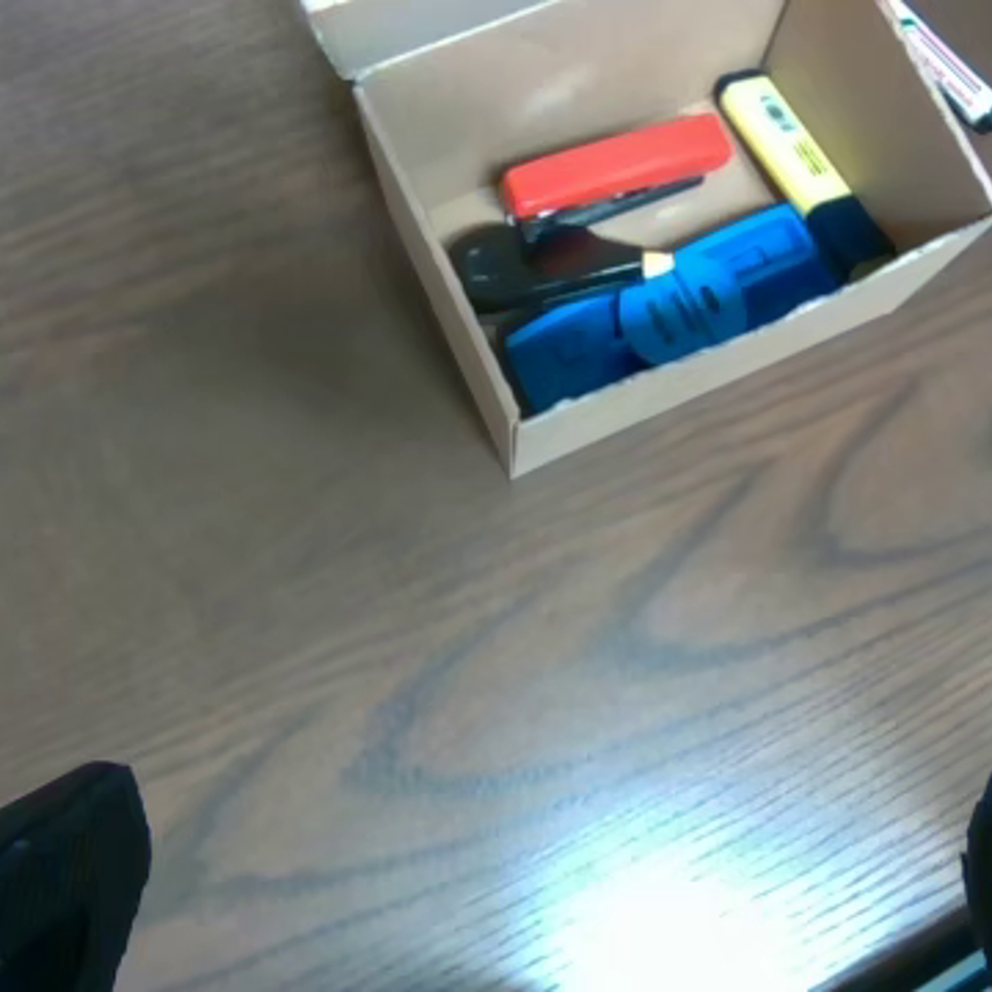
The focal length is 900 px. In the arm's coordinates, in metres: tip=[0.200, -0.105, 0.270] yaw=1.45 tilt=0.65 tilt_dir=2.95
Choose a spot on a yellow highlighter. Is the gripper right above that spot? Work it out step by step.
Yellow highlighter: at (792, 155)
Where the gripper would land: (509, 711)
Error right in the image ≈ 0.119 m
Error up in the image ≈ 0.237 m
Image right, in the arm's axes = (cos(yaw), sin(yaw)) = (cos(1.45), sin(1.45)) = (0.121, 0.993)
Image up, in the arm's axes = (-sin(yaw), cos(yaw)) = (-0.993, 0.121)
Move = error right × image right + error up × image up = 0.119 × (0.121, 0.993) + 0.237 × (-0.993, 0.121) = (-0.221, 0.147) m
Goal = tip + move = (0.200, -0.105) + (-0.221, 0.147) = (-0.021, 0.042) m
Length of the move = √((-0.221)² + 0.147²) = 0.265 m
Lined up (within 0.02 m)? 0.265 ≥ 0.02, so no
